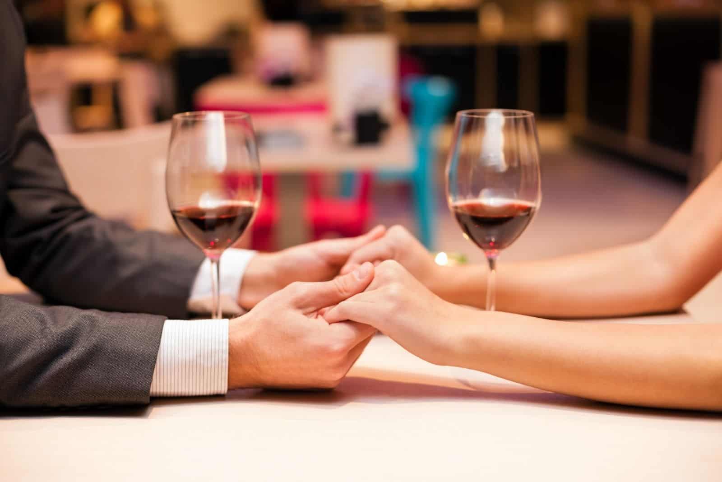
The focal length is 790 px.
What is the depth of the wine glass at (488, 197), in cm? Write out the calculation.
Endpoints: (483, 109), (493, 310)
Real size ~ 23.1 cm
Apparent size = sqrt((493 - 483)**2 + (310 - 109)**2) = 201 px
Depth = focal length * real size / apparent size = 790 * 23.1 / 201 = 90.8 cm
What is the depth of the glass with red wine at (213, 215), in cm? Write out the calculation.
Endpoints: (213, 110), (213, 317)
Real size ~ 23.7 cm
Apparent size = 317 - 110 = 207 px
Depth = focal length * real size / apparent size = 790 * 23.7 / 207 = 90.4 cm
